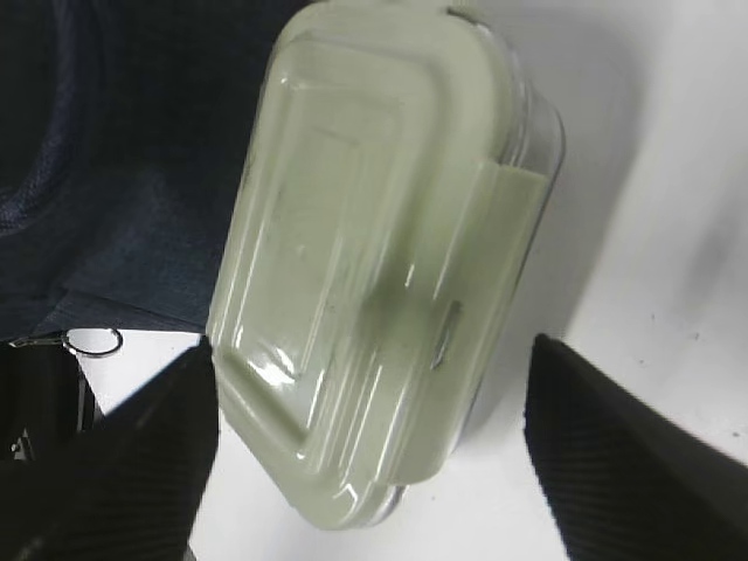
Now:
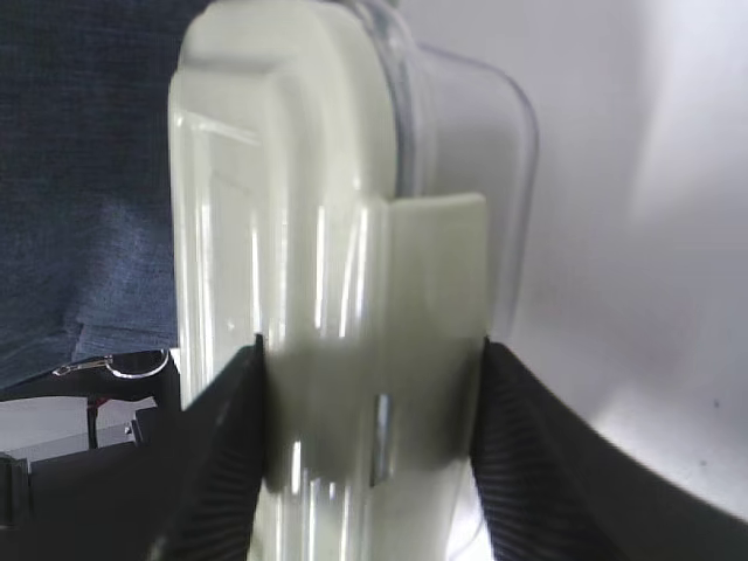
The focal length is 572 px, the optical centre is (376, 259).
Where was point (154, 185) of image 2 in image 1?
[184, 160]
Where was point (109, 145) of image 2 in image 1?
[157, 116]
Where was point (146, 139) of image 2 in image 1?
[187, 118]
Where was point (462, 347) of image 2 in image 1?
moved
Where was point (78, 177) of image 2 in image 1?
[125, 139]
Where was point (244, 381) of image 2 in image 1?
on the gripper
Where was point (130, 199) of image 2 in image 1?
[161, 168]
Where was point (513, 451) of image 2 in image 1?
on the gripper
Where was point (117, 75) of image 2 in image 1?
[176, 58]
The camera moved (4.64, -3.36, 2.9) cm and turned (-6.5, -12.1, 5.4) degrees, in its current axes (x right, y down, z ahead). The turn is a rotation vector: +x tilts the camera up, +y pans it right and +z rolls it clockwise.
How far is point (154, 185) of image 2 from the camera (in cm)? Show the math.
Match in image 1: (184, 160)
Lens distortion: small
Without the rotation = (184, 160) rotated by (6.5, 12.1, -5.4) degrees = (297, 111)
Parallax in x = 297 − 154 = 143 px
Pixels from centre = 297 − 376 = -79 px
Depth = (focal length × move right − pixels from centre × move ahead) / parallax = (572 × 4.64 − (-79) × 2.9) / 143 = (2654.08 − (-229.1)) / 143 = 2883.18 / 143 = 20.2 cm
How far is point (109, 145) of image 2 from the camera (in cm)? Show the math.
Match in image 1: (157, 116)
Lens distortion: small
Without the rotation = (157, 116) rotated by (6.5, 12.1, -5.4) degrees = (267, 71)
Parallax in x = 267 − 109 = 158 px
Pixels from centre = 267 − 376 = -109 px
Depth = (focal length × move right − pixels from centre × move ahead) / parallax = (572 × 4.64 − (-109) × 2.9) / 158 = (2654.08 − (-316.1)) / 158 = 2970.18 / 158 = 18.8 cm
